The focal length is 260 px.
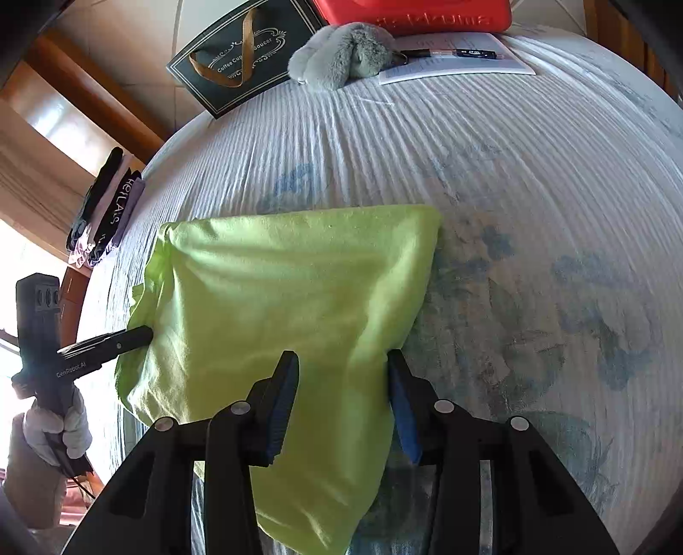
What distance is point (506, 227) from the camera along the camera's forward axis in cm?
12.4

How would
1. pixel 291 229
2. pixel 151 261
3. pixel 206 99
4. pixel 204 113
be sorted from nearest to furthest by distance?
1. pixel 291 229
2. pixel 151 261
3. pixel 206 99
4. pixel 204 113

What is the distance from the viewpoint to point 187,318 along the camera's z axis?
0.180m

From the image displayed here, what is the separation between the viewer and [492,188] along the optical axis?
13.5cm

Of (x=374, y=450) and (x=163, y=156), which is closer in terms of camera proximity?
(x=374, y=450)

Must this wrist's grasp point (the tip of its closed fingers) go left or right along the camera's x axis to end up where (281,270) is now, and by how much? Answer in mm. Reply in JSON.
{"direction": "left", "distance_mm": 38}

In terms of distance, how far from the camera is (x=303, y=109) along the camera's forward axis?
26.6 centimetres

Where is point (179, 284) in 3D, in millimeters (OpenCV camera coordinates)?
(-141, -5, 202)

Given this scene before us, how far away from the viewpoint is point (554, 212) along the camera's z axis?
11.2 cm

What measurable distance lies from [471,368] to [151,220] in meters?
0.480

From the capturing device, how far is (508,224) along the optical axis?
124mm

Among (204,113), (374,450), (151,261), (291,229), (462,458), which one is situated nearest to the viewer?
(462,458)

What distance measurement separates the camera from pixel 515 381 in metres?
0.097

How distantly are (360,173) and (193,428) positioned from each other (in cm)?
18.7

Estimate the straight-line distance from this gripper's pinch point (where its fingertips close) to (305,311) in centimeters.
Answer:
3.6

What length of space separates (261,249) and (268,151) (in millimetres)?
150

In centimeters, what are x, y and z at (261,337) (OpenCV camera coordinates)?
(-4.6, 2.8, 15.2)

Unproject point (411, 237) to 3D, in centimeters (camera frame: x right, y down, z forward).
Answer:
(3.7, -2.7, 13.1)

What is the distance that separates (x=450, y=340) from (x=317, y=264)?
0.085 meters

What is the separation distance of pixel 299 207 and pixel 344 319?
0.339 feet

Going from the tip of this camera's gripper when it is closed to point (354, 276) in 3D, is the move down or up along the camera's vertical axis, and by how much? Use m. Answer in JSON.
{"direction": "up", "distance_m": 0.044}

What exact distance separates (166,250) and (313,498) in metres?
0.251

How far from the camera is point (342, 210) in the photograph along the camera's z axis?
154 millimetres

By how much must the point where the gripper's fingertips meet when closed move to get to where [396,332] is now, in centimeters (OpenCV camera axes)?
(2.6, -1.6, -0.7)

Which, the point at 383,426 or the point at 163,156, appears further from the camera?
the point at 163,156

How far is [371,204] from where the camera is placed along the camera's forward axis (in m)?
0.167

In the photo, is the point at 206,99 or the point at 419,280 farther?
the point at 206,99
